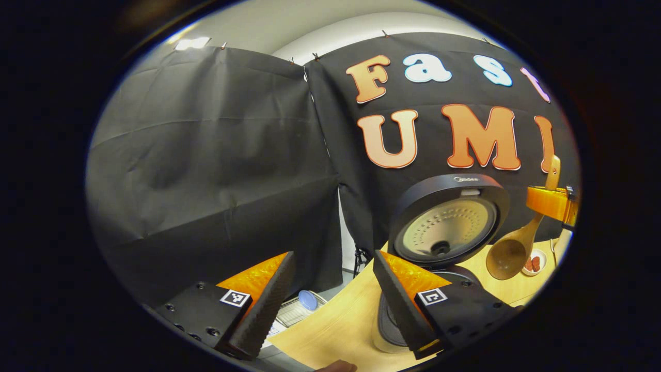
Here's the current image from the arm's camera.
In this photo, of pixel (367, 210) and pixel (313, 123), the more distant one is pixel (367, 210).
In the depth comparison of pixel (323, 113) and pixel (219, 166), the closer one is pixel (219, 166).
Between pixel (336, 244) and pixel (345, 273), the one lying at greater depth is pixel (345, 273).
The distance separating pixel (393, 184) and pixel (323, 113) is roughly 67.7 cm.
